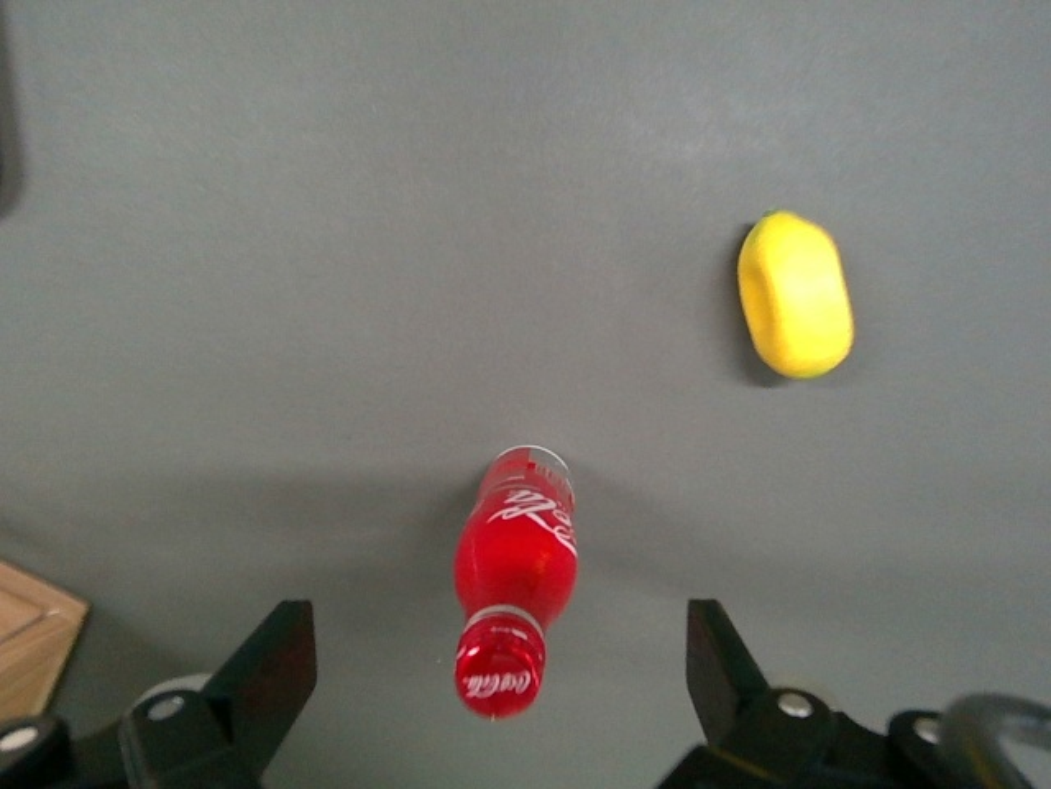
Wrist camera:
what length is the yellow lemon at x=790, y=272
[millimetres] About 84 millimetres, I think.
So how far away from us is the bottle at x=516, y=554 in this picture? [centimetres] That's 21 centimetres.
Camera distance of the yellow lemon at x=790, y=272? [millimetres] The camera is 302 millimetres from the yellow lemon at x=790, y=272.
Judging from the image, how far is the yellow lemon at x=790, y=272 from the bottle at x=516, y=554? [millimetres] It's about 193 millimetres.
